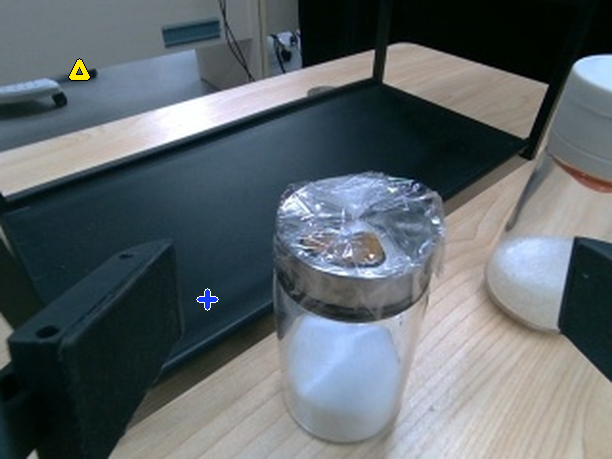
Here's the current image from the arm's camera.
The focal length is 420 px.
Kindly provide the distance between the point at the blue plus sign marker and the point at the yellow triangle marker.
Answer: around 1.458 metres
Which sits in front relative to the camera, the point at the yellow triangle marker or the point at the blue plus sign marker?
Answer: the point at the blue plus sign marker
